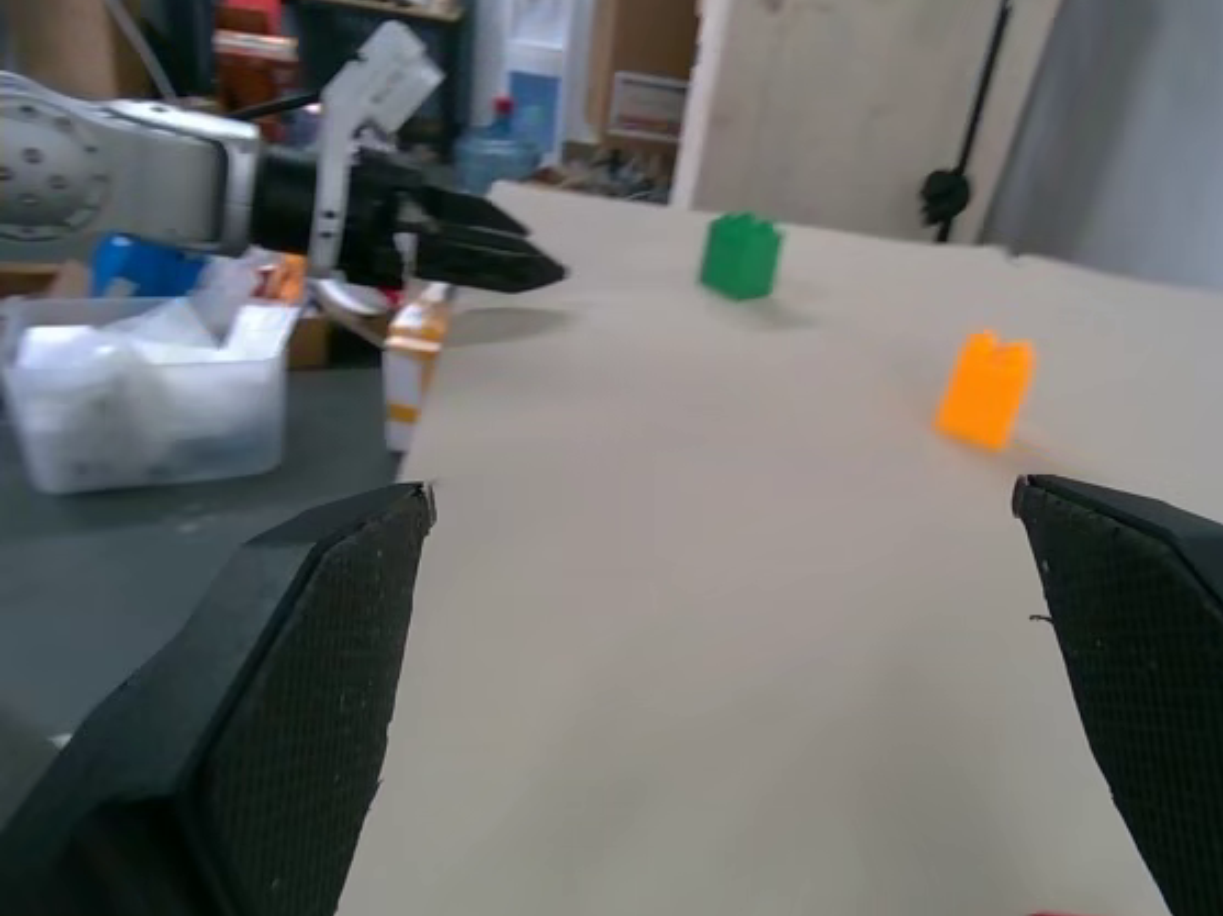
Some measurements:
Which sits closer to the frame's left border: the green cube seen at <743, 242> or the orange-yellow cube seen at <993, 374>?
A: the orange-yellow cube
B: the green cube
=> B
Viewed from the camera, which direction does the orange-yellow cube seen at <993, 374> move if it trades places with the green cube seen at <743, 242>: left or right?
A: left
B: right
=> A
